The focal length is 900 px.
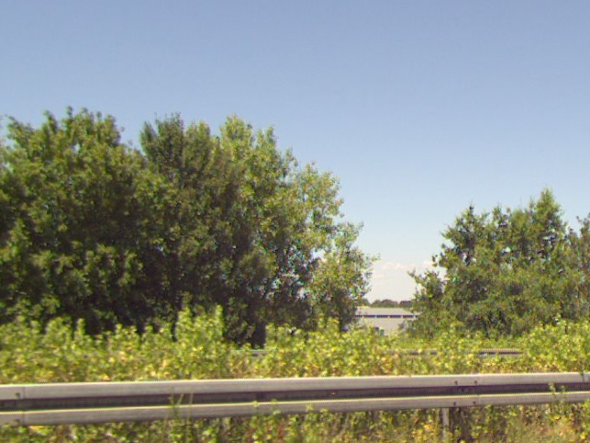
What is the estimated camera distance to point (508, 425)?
836cm

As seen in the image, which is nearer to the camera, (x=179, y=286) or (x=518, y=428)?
(x=518, y=428)

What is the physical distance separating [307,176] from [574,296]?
12.8m

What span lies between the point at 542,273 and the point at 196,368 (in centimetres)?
3038

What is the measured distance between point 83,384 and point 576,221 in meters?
34.9

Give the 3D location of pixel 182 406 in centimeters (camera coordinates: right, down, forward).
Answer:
(-89, 145, 752)

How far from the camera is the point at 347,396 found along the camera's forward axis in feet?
26.3

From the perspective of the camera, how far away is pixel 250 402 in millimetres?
7687

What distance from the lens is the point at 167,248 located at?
101ft

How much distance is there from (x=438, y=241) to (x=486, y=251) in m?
4.33

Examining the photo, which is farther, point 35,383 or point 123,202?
point 123,202

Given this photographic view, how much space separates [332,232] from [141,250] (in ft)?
26.6

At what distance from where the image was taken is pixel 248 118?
122 feet

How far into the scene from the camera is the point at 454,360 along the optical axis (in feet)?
28.7

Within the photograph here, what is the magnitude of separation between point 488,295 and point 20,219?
57.2 ft

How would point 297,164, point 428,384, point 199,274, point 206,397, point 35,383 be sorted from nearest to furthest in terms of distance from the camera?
1. point 35,383
2. point 206,397
3. point 428,384
4. point 199,274
5. point 297,164

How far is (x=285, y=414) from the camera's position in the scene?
7.75m

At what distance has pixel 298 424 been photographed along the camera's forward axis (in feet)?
25.4

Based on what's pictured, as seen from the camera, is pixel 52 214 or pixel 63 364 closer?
pixel 63 364

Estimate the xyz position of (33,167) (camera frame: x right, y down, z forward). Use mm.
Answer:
(-7509, -1449, 28629)

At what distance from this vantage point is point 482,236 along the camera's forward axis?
39.8 meters

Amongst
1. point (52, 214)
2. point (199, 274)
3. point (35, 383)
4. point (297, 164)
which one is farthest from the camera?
point (297, 164)

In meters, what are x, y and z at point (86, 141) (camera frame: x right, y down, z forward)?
(-6.62, -2.46, 31.65)
